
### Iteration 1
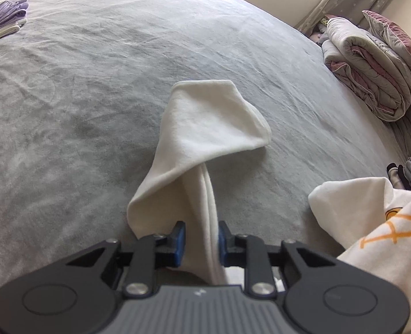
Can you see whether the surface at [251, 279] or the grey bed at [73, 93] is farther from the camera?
the grey bed at [73, 93]
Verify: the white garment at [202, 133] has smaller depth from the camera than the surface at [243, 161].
yep
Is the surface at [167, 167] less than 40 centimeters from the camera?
yep
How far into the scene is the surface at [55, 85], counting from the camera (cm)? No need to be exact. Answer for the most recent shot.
19 centimeters
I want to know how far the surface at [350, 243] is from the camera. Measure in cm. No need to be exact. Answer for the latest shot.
20 centimeters

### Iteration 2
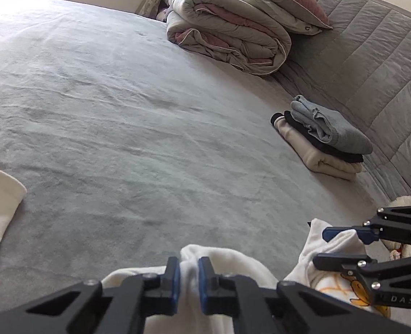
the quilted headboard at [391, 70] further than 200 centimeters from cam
nope
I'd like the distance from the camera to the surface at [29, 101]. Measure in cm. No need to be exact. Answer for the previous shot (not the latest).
17 centimeters
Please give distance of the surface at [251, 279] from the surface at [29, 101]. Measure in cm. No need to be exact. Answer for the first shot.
26 centimeters

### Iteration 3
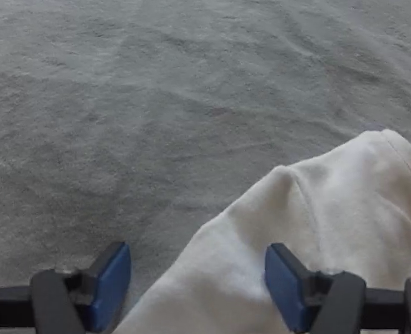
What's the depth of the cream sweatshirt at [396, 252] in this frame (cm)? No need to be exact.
17 centimeters
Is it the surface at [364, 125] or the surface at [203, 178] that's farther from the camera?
the surface at [364, 125]
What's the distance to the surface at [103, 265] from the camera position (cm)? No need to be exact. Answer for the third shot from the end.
7 centimeters
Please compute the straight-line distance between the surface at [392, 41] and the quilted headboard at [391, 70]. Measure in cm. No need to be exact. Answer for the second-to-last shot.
15 centimeters
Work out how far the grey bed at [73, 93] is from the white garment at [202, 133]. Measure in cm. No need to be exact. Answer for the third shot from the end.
16 centimeters
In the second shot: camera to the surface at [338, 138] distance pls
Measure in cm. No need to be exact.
51 centimeters
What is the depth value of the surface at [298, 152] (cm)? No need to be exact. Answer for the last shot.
21 centimeters
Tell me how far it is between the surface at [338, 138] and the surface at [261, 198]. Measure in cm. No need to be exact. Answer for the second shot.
26 centimeters
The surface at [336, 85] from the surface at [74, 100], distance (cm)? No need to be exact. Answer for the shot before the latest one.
97 centimeters
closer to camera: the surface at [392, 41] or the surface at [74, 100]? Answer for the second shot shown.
the surface at [74, 100]
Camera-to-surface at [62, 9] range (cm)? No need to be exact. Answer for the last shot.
25 centimeters
